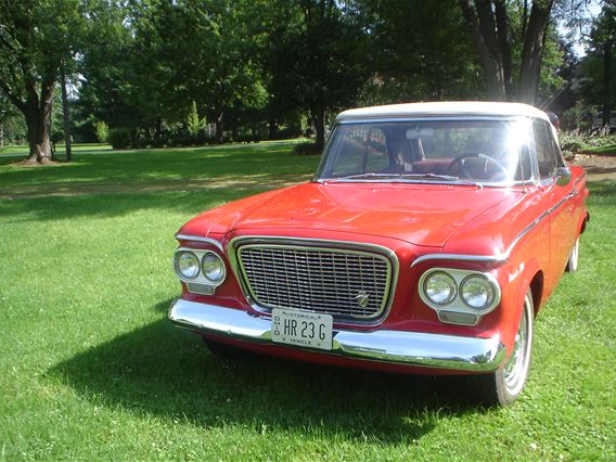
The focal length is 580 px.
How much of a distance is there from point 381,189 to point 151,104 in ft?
159

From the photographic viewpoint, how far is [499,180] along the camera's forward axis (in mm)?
3902

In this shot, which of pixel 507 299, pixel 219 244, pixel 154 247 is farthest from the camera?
pixel 154 247

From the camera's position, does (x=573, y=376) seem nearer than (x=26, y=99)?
Yes

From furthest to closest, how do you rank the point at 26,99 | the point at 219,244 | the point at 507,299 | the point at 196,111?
1. the point at 196,111
2. the point at 26,99
3. the point at 219,244
4. the point at 507,299

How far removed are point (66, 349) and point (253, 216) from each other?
1915 millimetres

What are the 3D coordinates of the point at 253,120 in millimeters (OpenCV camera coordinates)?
(-5648, -11369, 59911)

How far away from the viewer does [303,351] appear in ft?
10.3

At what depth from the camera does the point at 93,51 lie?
22678 millimetres

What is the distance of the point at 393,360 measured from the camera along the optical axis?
9.39 feet

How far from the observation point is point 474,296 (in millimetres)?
2847

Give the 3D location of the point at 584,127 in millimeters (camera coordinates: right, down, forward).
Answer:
(16200, -6078, 33640)

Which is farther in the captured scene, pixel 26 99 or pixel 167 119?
pixel 167 119

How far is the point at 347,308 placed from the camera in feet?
10.2

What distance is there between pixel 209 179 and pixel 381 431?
14.6 meters

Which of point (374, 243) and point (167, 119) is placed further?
point (167, 119)

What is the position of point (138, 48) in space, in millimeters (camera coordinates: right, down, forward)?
(-7487, -8066, 25708)

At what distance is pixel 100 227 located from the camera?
31.0ft

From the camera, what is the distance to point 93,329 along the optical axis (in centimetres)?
476

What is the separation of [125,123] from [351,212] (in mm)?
62832

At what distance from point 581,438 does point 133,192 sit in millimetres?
12679

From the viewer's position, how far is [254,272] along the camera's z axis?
3.36 meters

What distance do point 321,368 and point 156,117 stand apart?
54.3m
